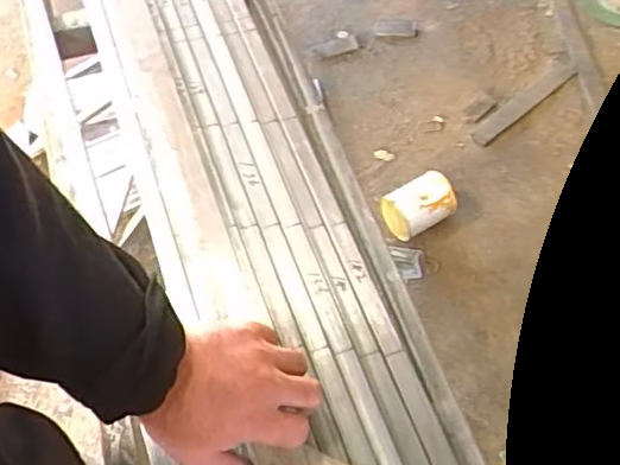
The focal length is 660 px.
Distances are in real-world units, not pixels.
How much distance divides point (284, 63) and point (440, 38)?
1.01 m

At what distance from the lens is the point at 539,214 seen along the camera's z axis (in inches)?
58.80

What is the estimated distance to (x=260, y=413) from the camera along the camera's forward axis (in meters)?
0.47

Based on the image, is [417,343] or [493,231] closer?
[417,343]

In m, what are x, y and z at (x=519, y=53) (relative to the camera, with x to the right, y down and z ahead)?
(0.531, -0.453, 1.676)

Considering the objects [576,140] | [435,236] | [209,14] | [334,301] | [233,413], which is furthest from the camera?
[576,140]

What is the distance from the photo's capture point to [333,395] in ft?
1.89

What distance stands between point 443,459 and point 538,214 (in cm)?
104.7

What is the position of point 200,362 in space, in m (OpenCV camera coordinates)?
(-0.079, 0.093, 0.474)

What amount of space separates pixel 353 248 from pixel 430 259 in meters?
0.79

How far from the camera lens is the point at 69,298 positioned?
40.1 cm

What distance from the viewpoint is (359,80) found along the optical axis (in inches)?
62.62

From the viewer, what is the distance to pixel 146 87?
0.72 meters

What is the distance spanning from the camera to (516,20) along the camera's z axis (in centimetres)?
170.8

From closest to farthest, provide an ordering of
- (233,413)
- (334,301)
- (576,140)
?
(233,413) < (334,301) < (576,140)

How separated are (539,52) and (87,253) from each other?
153.7cm

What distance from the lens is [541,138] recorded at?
5.166 ft

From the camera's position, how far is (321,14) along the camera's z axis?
5.564 feet

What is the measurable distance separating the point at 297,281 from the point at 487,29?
1290 millimetres

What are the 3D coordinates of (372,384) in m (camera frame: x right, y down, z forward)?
(0.054, 0.133, 0.577)

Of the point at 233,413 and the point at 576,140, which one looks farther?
the point at 576,140

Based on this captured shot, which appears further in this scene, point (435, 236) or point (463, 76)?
point (463, 76)

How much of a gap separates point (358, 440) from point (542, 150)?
1187 millimetres
